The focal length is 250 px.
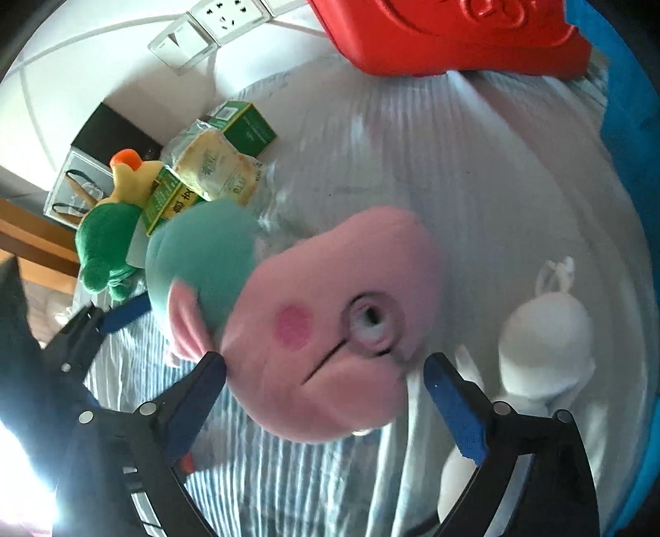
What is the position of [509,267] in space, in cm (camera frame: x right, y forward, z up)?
(11.3, 12.7, 0.8)

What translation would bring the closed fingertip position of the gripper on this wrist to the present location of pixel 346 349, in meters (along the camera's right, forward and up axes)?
(0.007, -0.028, 0.009)

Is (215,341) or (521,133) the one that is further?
(521,133)

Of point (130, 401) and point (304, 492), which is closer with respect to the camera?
point (304, 492)

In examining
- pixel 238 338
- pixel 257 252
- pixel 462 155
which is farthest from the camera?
pixel 462 155

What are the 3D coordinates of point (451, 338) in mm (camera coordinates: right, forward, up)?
(73, 133, -34)

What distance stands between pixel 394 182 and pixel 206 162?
0.151 meters

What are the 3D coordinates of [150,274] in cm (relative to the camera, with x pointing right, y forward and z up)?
(-10.2, 12.4, 0.4)

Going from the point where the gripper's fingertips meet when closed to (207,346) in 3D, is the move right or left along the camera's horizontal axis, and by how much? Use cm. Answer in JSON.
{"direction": "left", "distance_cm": 5.7}

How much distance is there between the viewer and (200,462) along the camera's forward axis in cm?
18.0

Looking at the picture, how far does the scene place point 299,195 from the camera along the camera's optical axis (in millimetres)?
209

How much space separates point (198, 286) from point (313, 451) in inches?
5.13

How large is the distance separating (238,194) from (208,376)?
0.165m

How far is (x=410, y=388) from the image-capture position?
0.437ft

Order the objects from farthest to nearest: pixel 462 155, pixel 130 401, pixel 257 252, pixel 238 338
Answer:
pixel 130 401 > pixel 462 155 > pixel 257 252 > pixel 238 338

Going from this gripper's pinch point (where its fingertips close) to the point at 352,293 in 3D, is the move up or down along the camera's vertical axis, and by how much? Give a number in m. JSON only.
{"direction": "up", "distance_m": 0.031}

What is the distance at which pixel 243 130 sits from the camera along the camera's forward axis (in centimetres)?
21.0

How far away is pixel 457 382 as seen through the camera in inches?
3.18

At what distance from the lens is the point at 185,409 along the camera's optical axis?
0.068m

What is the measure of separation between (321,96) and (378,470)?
13.85 inches

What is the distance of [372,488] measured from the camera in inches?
4.79

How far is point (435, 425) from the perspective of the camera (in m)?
0.121

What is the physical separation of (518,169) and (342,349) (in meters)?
0.177

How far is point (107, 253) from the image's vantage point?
8.20 inches

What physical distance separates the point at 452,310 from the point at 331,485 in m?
0.142

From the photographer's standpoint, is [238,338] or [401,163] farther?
[401,163]

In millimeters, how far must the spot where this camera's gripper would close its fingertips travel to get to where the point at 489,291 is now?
102
